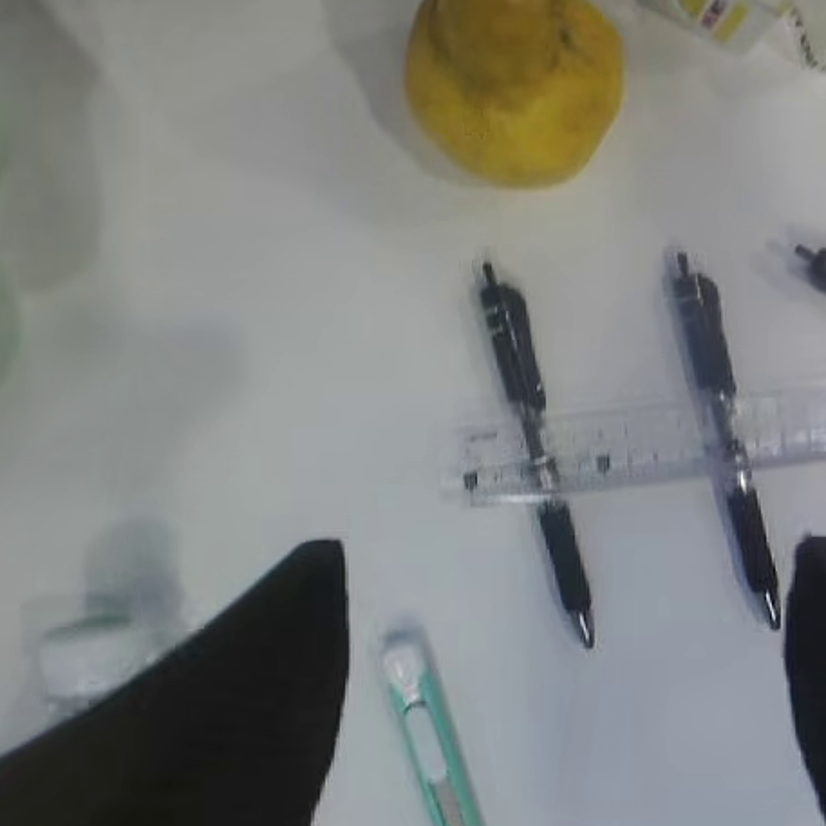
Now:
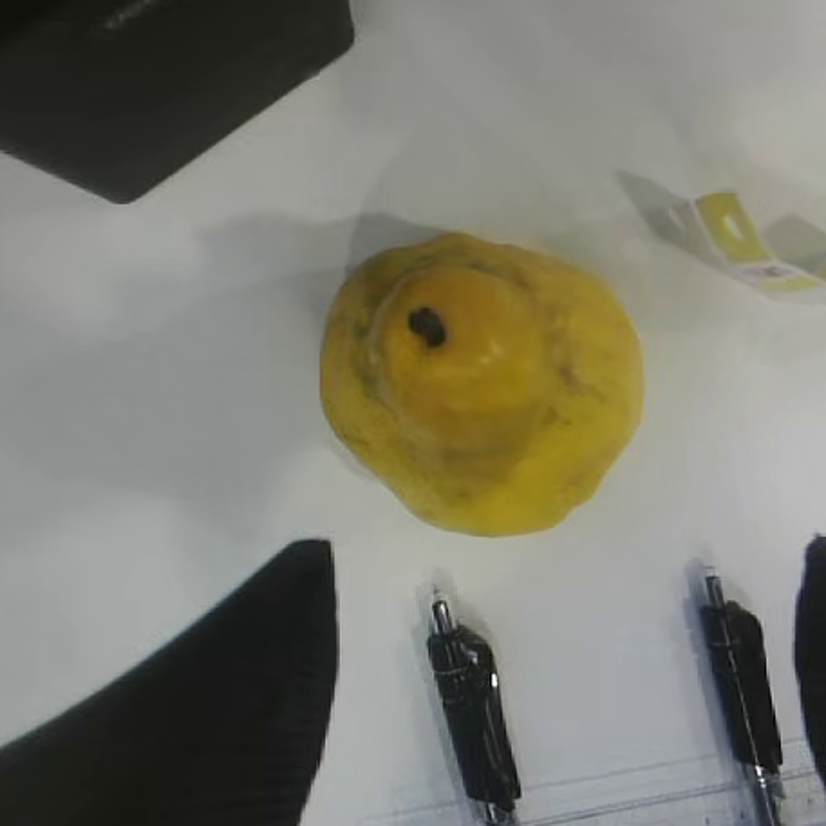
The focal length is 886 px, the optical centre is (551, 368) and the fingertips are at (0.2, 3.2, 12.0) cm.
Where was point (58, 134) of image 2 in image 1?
out of view
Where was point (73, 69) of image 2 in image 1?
out of view
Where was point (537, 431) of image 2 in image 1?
[546, 71]
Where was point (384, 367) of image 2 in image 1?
[449, 3]
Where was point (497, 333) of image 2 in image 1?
out of view
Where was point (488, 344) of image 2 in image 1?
out of view
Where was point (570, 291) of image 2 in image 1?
out of view
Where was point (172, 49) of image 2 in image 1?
out of view
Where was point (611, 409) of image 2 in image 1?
[597, 71]
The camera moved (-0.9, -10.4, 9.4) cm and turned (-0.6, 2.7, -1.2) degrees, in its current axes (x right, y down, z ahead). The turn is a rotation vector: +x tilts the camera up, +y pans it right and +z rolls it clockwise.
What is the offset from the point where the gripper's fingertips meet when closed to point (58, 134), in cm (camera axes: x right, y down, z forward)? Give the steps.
In image 1: out of view, so can't triangulate
Depth by eye ~ 15.8 cm
Right of the camera = (x - centre x) * depth / focal length = (58 - 551) * 15.8 / 886 = -8.8 cm
Down from the camera = (y - centre y) * depth / focal length = (134 - 368) * 15.8 / 886 = -4.2 cm
Offset = (right, down, depth) - fingertips = (-8.8, -4.2, 15.8) - (0.2, 3.2, 12.0) = (-9.0, -7.4, 3.8) cm
Between the fingers? no
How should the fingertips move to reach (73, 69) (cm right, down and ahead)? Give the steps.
In image 1: out of view, so can't triangulate
Depth by eye ~ 14.0 cm
Right of the camera = (x - centre x) * depth / focal length = (73 - 551) * 14.0 / 886 = -7.6 cm
Down from the camera = (y - centre y) * depth / focal length = (69 - 368) * 14.0 / 886 = -4.7 cm
Offset = (right, down, depth) - fingertips = (-7.6, -4.7, 14.0) - (0.2, 3.2, 12.0) = (-7.8, -7.9, 2.0) cm
Between the fingers? no
